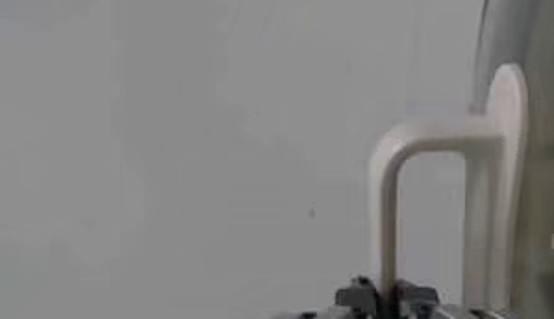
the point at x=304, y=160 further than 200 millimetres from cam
Yep
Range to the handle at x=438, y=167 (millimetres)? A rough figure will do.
509 millimetres
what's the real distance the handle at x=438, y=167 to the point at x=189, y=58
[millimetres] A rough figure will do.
226 millimetres
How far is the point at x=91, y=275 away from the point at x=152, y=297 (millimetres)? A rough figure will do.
58 millimetres
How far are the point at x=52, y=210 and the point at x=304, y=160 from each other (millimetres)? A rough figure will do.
226 millimetres
